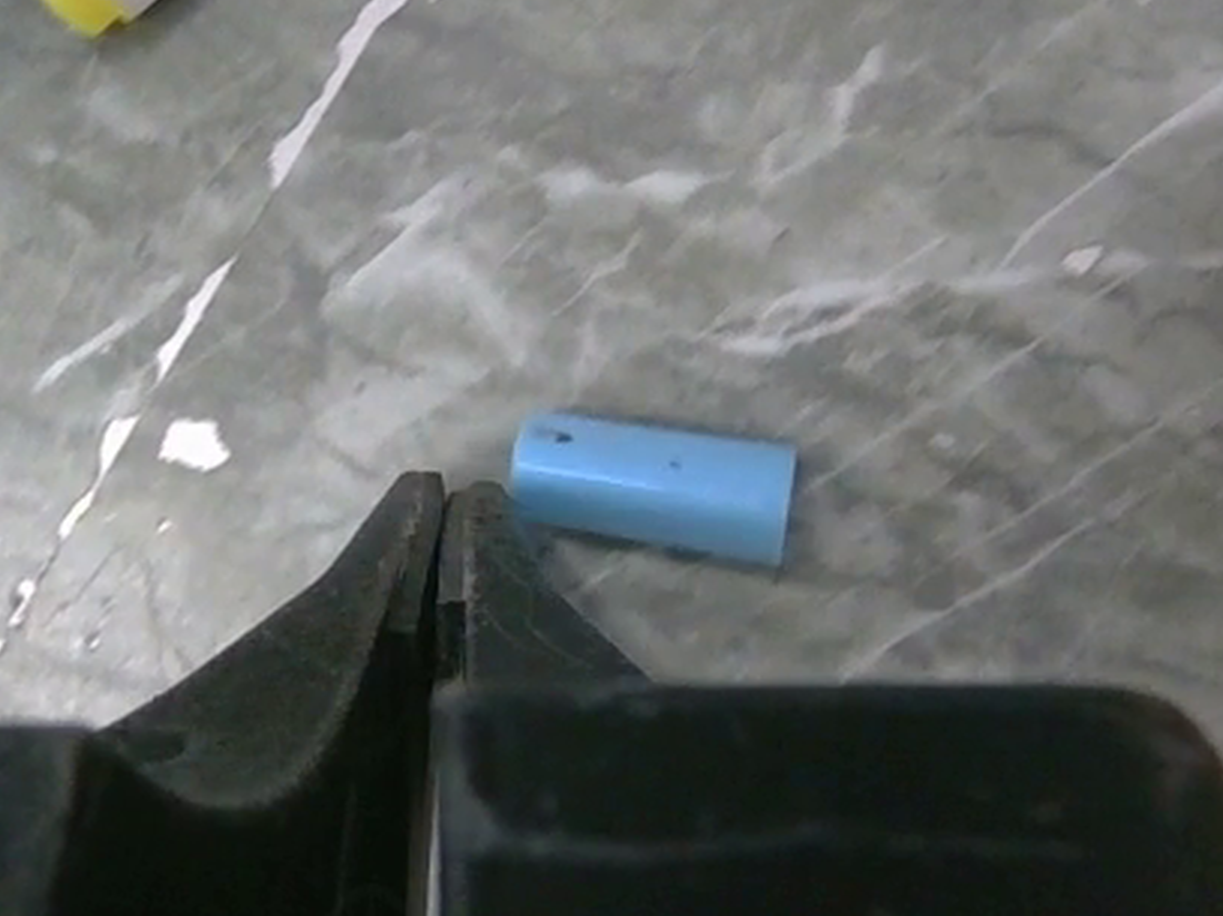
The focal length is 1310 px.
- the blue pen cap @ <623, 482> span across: 1.2 cm
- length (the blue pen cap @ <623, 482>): 3.0 cm
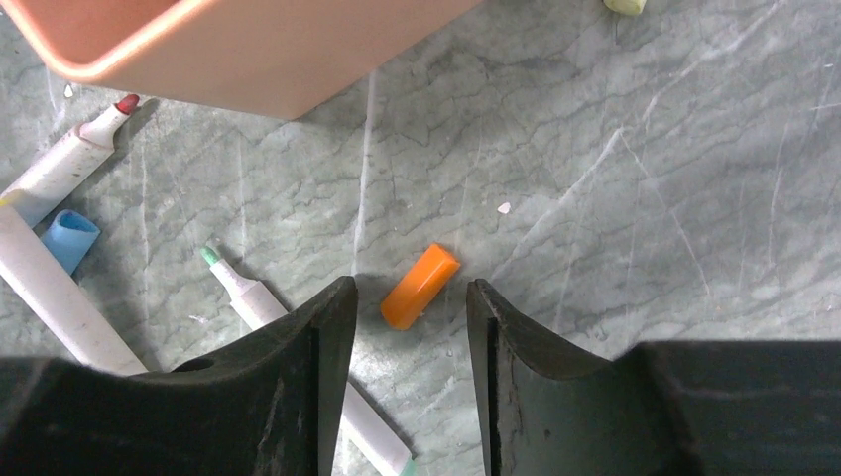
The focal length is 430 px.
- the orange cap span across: 1.2 cm
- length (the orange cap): 3.3 cm
